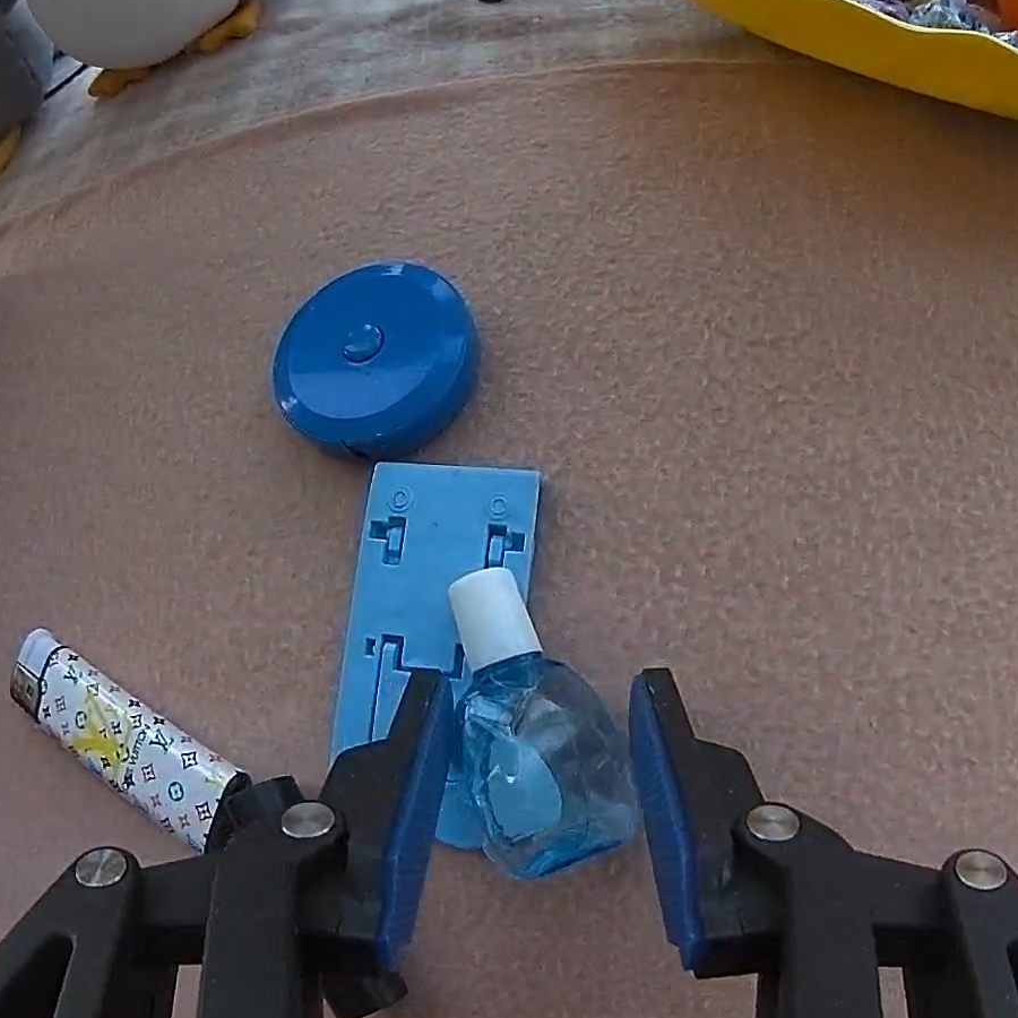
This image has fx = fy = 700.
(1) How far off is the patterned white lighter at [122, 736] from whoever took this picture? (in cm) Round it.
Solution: 14 cm
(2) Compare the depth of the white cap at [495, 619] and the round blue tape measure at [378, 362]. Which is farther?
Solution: the round blue tape measure
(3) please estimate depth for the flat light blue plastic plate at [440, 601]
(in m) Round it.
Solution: 0.14 m
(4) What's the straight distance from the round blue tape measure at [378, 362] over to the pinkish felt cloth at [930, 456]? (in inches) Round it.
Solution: 5 in
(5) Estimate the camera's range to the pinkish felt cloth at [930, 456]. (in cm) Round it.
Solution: 14 cm
